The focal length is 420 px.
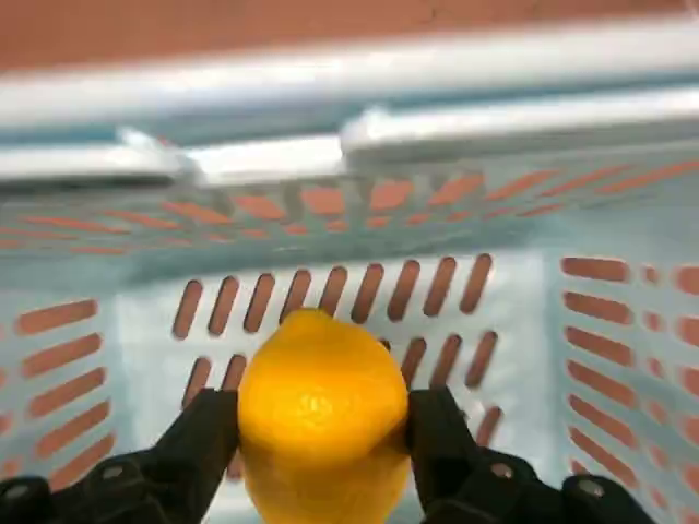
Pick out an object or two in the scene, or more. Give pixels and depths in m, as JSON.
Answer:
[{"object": "blue basket", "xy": [437, 131], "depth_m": 0.076}]

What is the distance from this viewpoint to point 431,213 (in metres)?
0.19

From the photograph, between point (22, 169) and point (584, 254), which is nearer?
point (22, 169)

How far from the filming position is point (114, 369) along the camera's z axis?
0.24 metres

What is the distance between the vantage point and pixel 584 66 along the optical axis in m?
0.07

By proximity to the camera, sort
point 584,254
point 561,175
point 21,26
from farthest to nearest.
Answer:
point 21,26, point 584,254, point 561,175

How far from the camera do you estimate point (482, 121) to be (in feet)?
0.25

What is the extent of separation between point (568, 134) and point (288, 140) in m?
0.05

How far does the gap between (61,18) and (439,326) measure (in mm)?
288

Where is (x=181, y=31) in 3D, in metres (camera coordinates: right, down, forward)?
(-0.100, -0.138, 0.246)

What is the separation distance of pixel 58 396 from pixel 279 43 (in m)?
0.22

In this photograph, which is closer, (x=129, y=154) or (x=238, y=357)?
(x=129, y=154)

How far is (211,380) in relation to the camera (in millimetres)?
258

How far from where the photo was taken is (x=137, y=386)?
0.834 ft

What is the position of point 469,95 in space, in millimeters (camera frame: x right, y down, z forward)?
(20, -30, 73)

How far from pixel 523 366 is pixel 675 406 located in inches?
3.71

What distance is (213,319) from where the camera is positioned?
257 mm

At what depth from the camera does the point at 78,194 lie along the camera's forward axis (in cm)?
8.4
